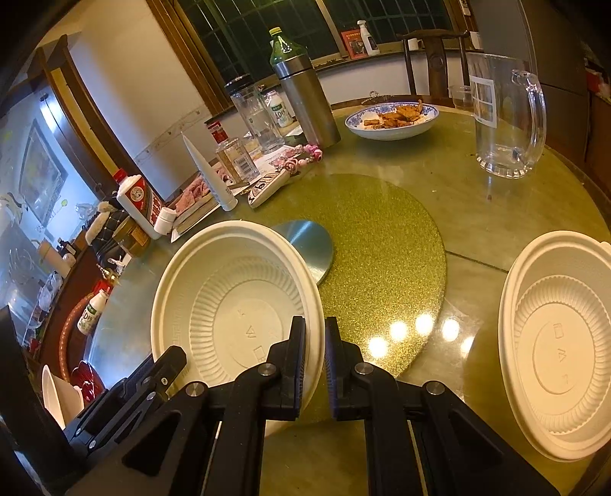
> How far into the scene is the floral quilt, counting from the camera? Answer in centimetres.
No floral quilt visible.
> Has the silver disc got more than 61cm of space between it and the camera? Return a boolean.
False
